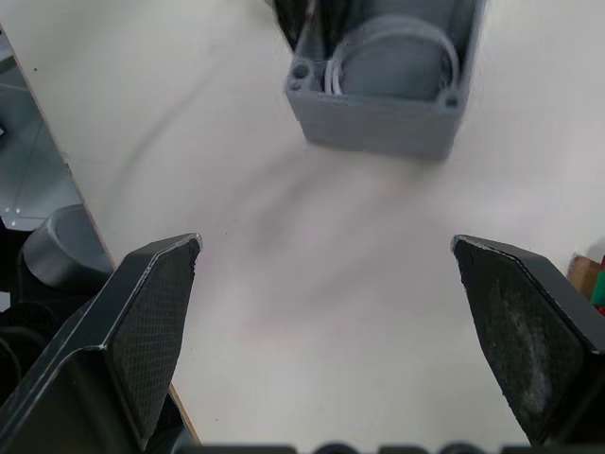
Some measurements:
Need depth of the surface at (77, 280) from the camera.
(A) 1202 millimetres
(B) 354 millimetres
(C) 2215 millimetres
(D) 652 millimetres
B
I need to know: is the surface at (311, 133) over 300 millimetres from the camera?
(A) Yes
(B) No
B
Figure out whether the surface at (183, 86) or the surface at (358, 183) is nearer the camera.
(A) the surface at (358, 183)
(B) the surface at (183, 86)
A
Give me the depth of the surface at (225, 150).
(A) 126 millimetres
(B) 198 millimetres
B
